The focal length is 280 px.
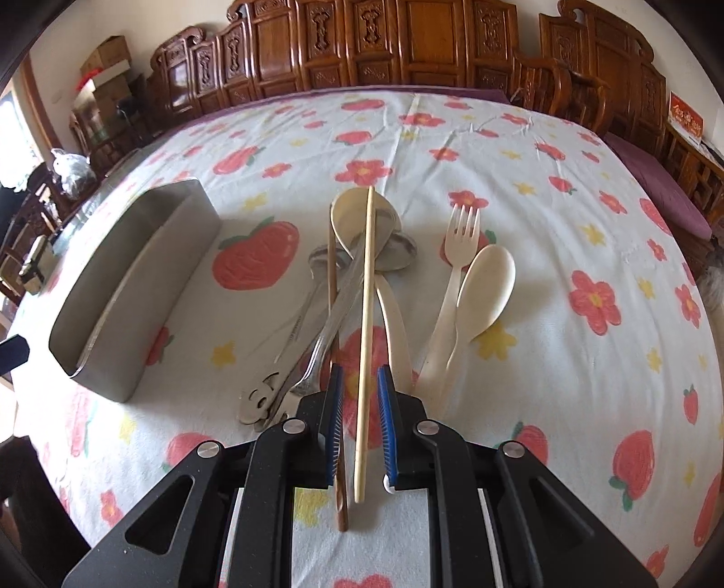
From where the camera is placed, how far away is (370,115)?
368mm

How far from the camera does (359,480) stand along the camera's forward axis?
0.369 feet

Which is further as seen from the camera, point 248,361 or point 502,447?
point 248,361

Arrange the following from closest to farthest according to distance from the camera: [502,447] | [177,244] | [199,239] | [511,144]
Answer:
[502,447] → [177,244] → [199,239] → [511,144]

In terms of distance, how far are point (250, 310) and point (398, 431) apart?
14.1 cm

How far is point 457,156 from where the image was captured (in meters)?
0.269

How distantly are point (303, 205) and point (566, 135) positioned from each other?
0.471 metres

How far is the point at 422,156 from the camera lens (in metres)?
0.272

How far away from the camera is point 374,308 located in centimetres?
16.9

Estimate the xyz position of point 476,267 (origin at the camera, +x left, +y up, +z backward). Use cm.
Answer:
(-7.0, 2.3, -15.8)

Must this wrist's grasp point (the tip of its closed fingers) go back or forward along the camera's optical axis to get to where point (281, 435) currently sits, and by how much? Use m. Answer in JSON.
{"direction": "back", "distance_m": 0.055}

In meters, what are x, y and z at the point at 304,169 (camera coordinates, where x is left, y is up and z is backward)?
(0.062, 0.152, -0.283)

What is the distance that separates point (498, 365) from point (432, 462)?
0.094m

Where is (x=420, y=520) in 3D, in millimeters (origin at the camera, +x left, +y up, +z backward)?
(-29, -105, -104)

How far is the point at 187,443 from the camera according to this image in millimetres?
134

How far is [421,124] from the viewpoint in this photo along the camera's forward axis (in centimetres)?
33.0

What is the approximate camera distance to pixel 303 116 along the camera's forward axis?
407 mm

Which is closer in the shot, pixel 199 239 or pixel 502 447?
pixel 502 447

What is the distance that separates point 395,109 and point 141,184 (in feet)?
1.669

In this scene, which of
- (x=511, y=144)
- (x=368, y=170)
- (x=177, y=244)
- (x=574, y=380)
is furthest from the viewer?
(x=511, y=144)

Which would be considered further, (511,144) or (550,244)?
(511,144)

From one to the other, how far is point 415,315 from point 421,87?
1050mm

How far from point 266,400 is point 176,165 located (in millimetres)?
507

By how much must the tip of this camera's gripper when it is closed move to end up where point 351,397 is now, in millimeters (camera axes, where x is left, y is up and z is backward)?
(6, -13, -15)

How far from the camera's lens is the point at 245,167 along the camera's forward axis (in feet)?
1.033

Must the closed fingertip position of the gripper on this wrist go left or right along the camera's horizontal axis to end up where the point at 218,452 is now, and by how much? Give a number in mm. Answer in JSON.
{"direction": "left", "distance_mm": 42}

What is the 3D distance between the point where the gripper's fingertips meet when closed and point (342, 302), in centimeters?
5.0
